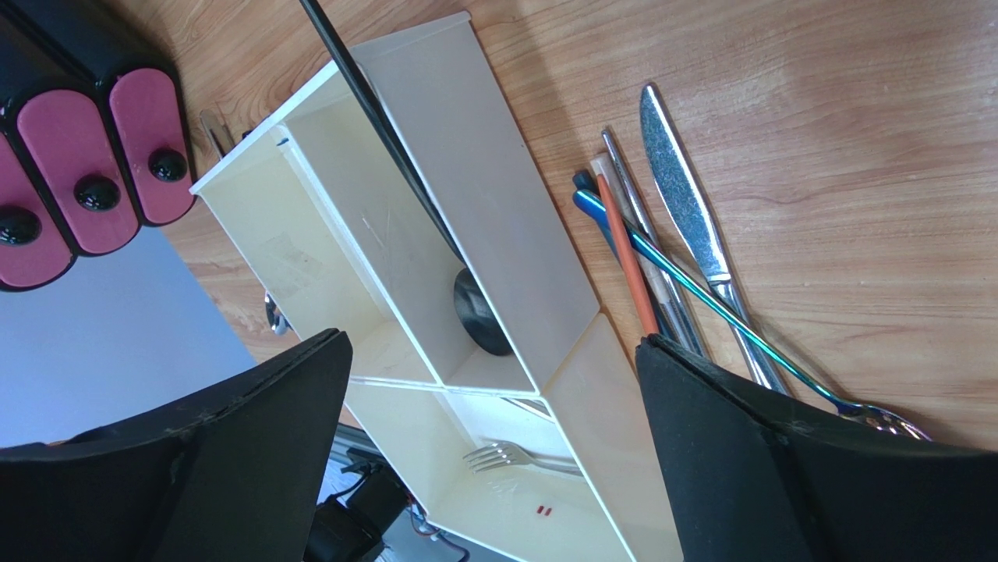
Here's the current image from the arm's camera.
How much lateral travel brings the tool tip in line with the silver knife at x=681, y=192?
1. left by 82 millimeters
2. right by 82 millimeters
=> 2. right by 82 millimeters
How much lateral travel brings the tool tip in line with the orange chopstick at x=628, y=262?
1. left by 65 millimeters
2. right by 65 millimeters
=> 2. right by 65 millimeters
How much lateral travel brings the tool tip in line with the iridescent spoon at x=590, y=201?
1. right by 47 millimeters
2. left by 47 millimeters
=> 1. right by 47 millimeters
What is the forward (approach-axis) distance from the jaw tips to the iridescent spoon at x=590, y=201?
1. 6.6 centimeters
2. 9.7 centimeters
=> 2. 9.7 centimeters
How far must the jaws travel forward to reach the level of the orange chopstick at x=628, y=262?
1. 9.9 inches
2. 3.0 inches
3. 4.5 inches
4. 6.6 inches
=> 2. 3.0 inches
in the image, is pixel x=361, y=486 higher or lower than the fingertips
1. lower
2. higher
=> 1. lower
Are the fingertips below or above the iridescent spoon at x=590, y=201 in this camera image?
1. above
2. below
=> 2. below
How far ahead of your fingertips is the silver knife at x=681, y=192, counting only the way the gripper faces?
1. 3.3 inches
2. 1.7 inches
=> 1. 3.3 inches
